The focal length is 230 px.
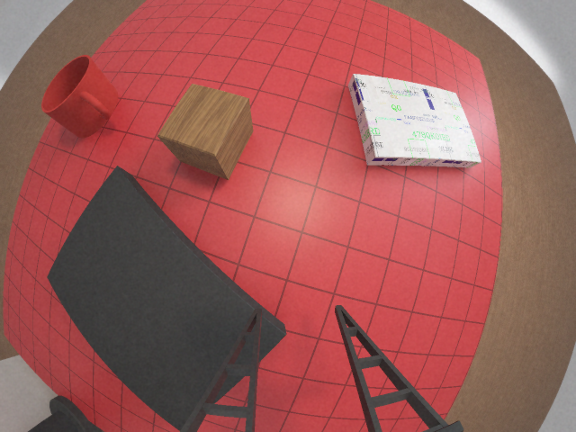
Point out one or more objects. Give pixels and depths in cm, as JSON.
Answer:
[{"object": "box", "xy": [153, 301], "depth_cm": 17.3}, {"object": "block", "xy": [209, 130], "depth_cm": 17.3}, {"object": "mug", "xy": [75, 105], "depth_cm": 17.1}]

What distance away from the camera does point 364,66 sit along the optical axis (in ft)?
0.889

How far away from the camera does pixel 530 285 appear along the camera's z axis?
1.072 m

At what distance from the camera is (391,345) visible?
0.691 ft

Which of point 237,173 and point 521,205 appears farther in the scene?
point 521,205

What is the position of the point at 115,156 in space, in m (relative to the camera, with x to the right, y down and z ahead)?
(-0.211, -0.073, 0.225)

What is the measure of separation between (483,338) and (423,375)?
1482 millimetres

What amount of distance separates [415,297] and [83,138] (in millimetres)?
474

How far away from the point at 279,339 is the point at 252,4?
19.19 inches

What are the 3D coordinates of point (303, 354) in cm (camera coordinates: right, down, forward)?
(1.6, 13.8, 20.5)

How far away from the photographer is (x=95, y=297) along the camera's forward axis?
6.58 inches

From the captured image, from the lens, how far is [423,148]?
0.226 m

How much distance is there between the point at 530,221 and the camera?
45.74 inches

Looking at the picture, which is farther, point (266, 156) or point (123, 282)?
point (266, 156)

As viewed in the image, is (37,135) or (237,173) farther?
(37,135)

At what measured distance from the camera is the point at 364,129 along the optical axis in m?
0.237

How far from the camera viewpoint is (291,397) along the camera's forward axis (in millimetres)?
195

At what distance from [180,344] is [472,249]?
35.0 cm
